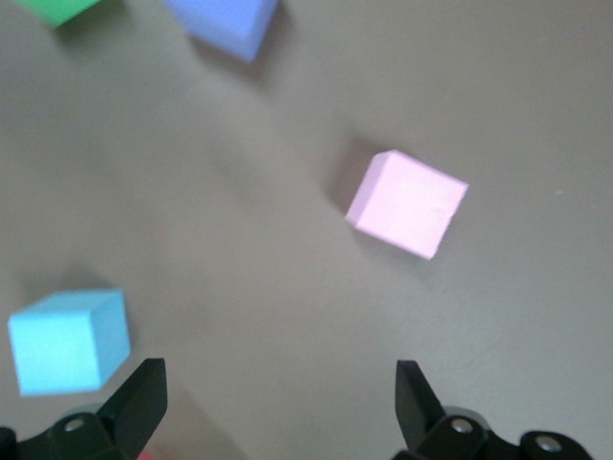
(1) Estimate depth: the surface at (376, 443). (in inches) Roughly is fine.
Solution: 15 inches.
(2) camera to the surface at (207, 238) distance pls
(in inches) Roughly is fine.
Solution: 13 inches.
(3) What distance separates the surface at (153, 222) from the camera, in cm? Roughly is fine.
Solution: 33 centimetres.
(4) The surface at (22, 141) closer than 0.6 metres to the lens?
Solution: Yes.
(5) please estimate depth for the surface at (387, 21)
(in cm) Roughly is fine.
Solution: 32 centimetres.
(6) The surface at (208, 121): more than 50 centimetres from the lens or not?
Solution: No.
